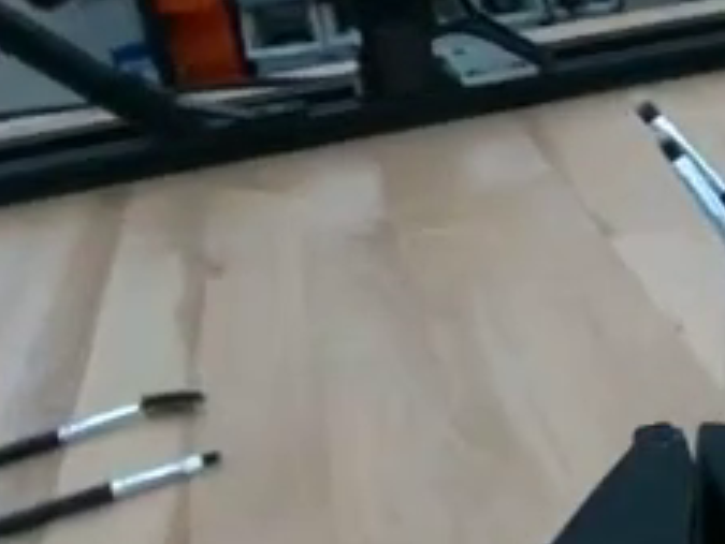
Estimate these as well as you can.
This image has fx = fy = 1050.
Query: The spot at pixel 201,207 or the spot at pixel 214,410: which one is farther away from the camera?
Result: spot at pixel 201,207
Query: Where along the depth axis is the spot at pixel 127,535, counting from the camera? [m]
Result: 0.360
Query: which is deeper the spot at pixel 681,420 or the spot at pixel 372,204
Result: spot at pixel 372,204
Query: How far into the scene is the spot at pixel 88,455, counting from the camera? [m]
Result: 0.408
